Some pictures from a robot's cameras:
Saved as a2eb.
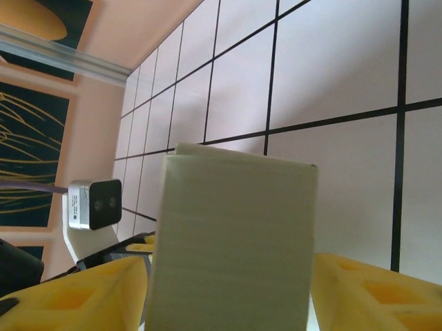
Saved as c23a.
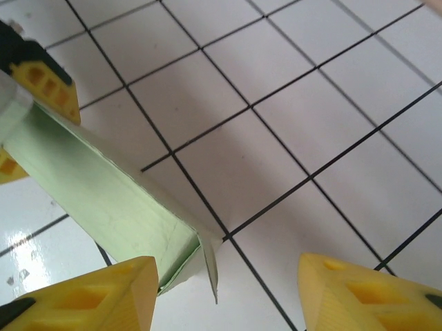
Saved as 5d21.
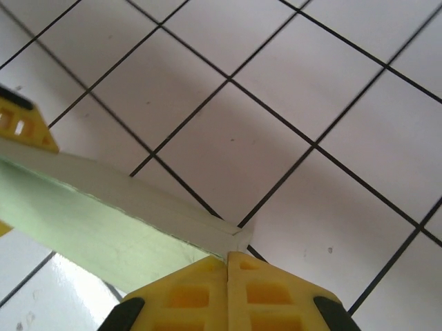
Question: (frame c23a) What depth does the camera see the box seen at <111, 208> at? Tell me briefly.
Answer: Estimated at 148 millimetres.

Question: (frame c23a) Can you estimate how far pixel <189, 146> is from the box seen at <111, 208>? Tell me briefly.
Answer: approx 142 millimetres

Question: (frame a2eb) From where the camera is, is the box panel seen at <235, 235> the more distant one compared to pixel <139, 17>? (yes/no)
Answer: No.

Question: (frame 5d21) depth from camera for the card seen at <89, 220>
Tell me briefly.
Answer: Estimated at 114 millimetres.

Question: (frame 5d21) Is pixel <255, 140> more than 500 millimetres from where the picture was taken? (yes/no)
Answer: No.

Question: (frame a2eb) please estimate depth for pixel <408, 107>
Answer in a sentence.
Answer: The camera is 140 millimetres from pixel <408, 107>.

